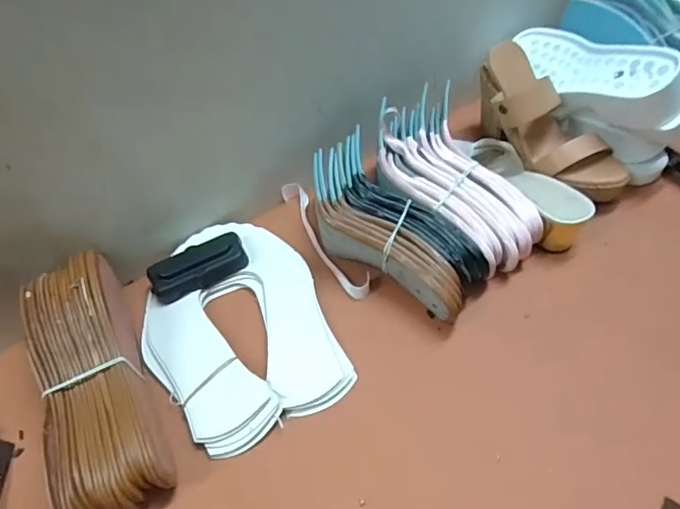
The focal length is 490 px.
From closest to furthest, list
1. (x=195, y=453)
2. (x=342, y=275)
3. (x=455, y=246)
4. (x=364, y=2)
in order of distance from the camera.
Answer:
(x=195, y=453) → (x=455, y=246) → (x=342, y=275) → (x=364, y=2)

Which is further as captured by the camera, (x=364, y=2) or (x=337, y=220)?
(x=364, y=2)

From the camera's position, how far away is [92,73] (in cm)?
44.9

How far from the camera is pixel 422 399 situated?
0.46 m

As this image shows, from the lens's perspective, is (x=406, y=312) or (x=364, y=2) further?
(x=364, y=2)

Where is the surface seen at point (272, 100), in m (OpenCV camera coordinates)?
(-0.095, -0.216, 0.690)

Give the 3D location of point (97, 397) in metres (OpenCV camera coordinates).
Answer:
(-0.212, 0.125, 0.430)

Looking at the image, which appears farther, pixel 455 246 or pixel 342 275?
pixel 342 275

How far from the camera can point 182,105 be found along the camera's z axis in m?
0.52

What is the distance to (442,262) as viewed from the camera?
48.4 cm

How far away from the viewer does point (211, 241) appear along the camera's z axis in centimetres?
55.9

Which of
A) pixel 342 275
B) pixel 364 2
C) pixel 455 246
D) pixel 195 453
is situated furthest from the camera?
pixel 364 2

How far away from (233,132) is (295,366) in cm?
28.1

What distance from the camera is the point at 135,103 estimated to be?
489 mm

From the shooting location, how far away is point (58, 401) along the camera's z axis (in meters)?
0.42

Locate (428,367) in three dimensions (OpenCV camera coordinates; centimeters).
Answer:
(8.7, 11.1, 48.4)

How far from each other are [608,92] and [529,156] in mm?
106

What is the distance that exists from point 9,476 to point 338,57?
1.997 feet

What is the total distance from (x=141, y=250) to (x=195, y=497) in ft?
0.90

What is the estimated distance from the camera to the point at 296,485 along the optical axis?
1.386 ft

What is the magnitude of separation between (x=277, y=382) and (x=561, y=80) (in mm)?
509

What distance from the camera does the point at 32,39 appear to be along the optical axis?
1.318 feet

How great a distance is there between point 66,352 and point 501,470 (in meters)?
0.40
